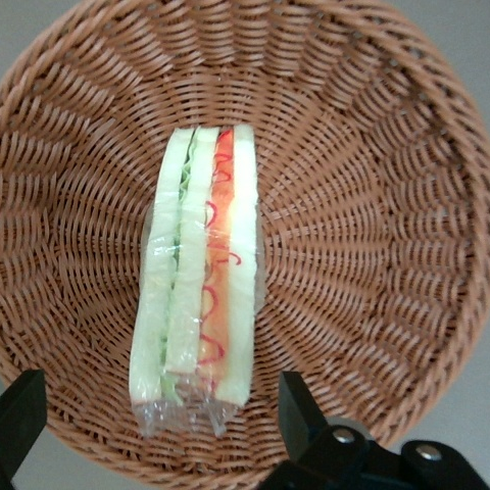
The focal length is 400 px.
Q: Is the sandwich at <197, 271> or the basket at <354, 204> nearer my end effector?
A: the sandwich
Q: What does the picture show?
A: The picture shows a wrapped sandwich in a woven basket, with a black gripper at the lower edge.
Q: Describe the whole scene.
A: A sandwich in clear plastic wrap lies in a round, brown woven basket. The basket sits on a plain grey surface. Two black gripper fingers reach in at the bottom of the view.
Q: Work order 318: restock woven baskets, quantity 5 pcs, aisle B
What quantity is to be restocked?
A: The quantity to restock is 5 pcs.
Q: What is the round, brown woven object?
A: It is a wicker-style basket.
